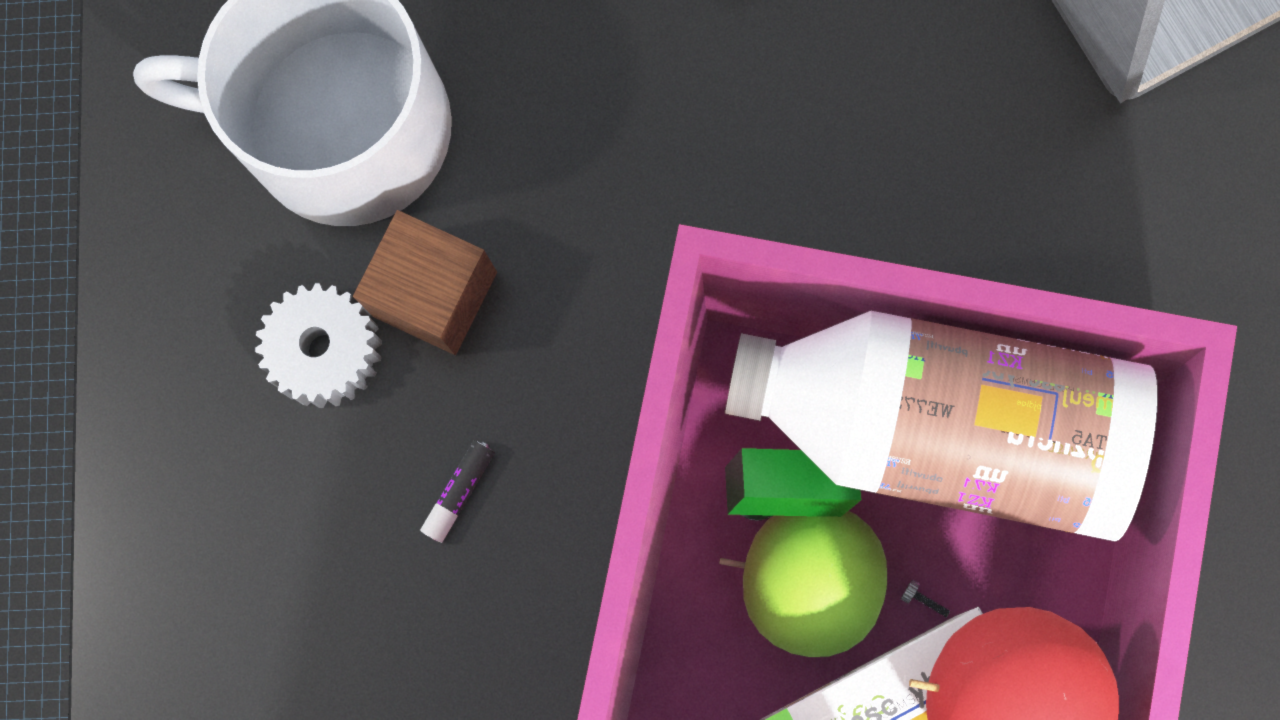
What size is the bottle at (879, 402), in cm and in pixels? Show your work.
Physical size ≈ 14.7 cm
Edges: (733, 373), (1149, 456)
Size in pixels = √((1149 − 733)² + (456 − 373)²) = 424 px
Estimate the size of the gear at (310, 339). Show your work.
Physical size ≈ 5.3 cm
Edges: (273, 302), (360, 388)
Size in pixels = √((360 − 273)² + (388 − 302)²) = 122 px
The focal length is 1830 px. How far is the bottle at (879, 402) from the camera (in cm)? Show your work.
Depth = focal length × physical size ÷ size in pixels = 1830 × 14.7 ÷ 424 = 63.4 cm
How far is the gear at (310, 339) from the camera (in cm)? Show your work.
Depth = focal length × physical size ÷ size in pixels = 1830 × 5.3 ÷ 122 = 79.5 cm
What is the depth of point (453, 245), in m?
0.750
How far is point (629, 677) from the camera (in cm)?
71.4
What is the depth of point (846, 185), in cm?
78.6
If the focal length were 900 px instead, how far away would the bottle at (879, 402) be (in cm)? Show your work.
Depth = focal length × physical size ÷ size in pixels = 900 × 14.7 ÷ 424 = 31.2 cm
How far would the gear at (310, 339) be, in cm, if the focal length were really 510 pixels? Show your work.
Depth = focal length × physical size ÷ size in pixels = 510 × 5.3 ÷ 122 = 22.2 cm
